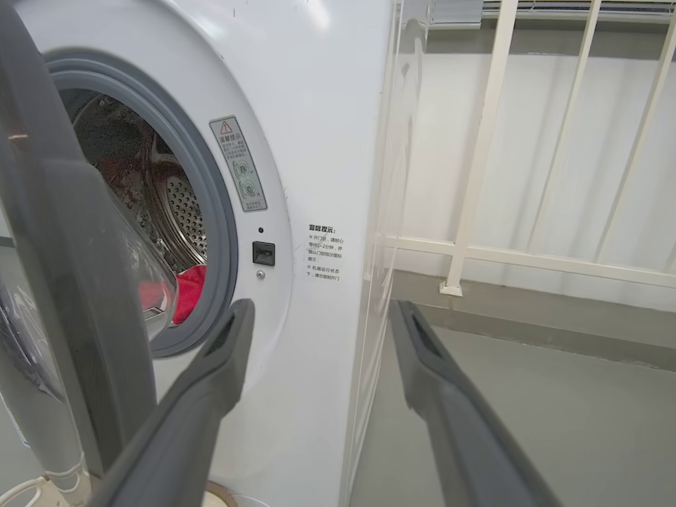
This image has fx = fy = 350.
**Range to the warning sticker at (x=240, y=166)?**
0.301 metres

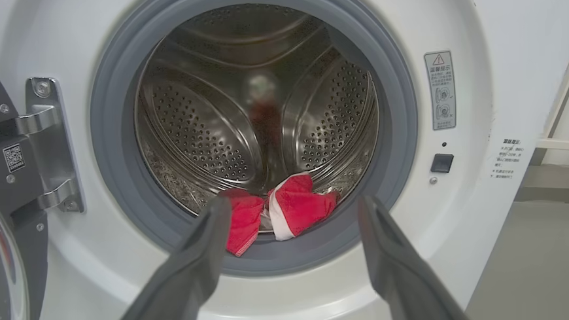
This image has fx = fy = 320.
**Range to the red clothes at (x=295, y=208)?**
0.429 metres

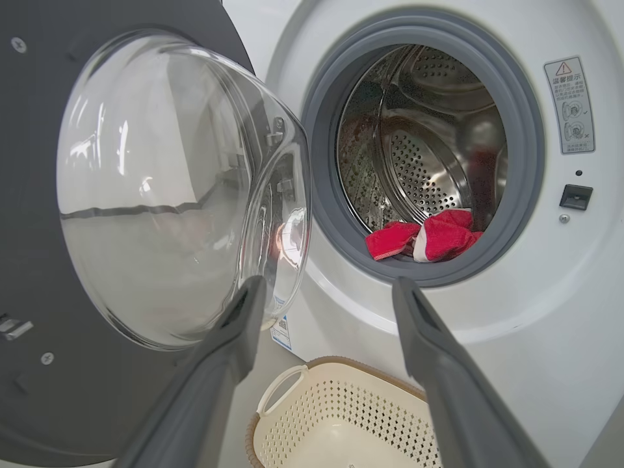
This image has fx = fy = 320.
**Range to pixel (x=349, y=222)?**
0.560 metres

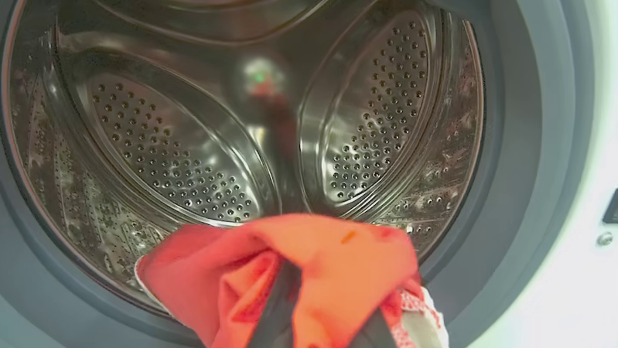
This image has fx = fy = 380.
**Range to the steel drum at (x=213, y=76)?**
0.504 metres

